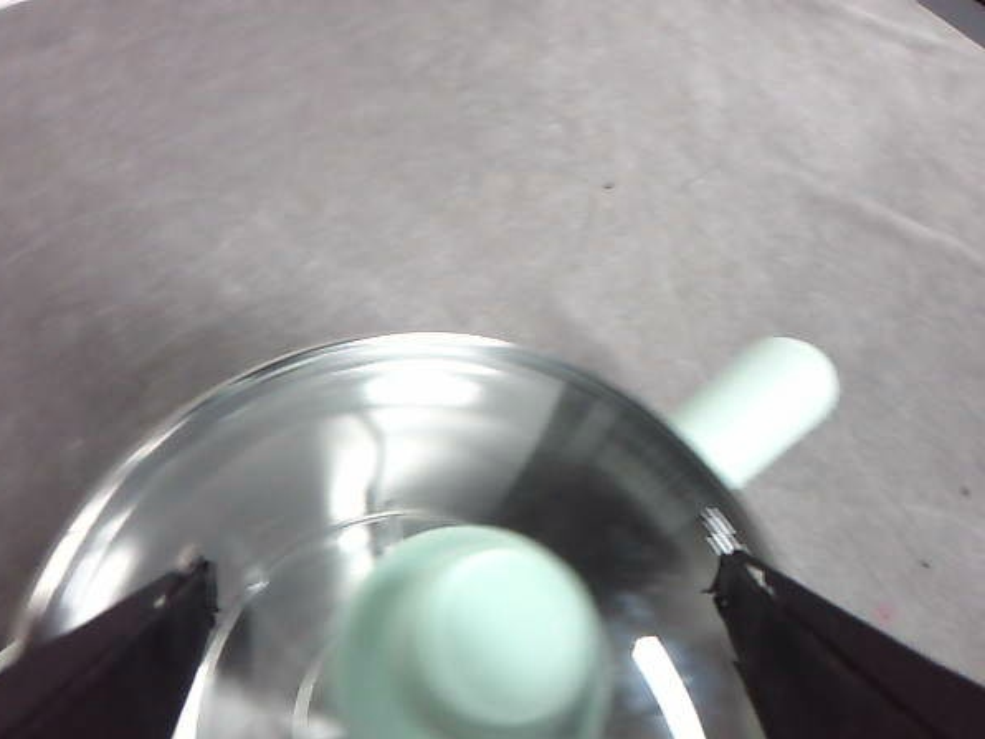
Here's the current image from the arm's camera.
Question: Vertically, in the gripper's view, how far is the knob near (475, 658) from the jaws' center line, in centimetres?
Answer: down by 0.3 centimetres

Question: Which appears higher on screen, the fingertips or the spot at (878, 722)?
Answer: the fingertips

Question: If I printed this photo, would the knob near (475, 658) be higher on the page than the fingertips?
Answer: no

